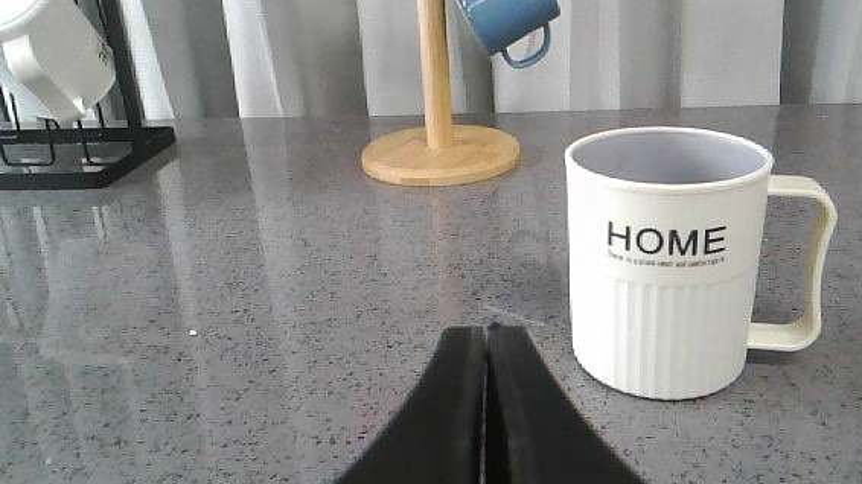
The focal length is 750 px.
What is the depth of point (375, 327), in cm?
38.1
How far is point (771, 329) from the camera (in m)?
0.34
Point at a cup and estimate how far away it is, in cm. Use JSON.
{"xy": [670, 261], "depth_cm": 28.7}
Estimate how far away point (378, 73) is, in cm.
78.5
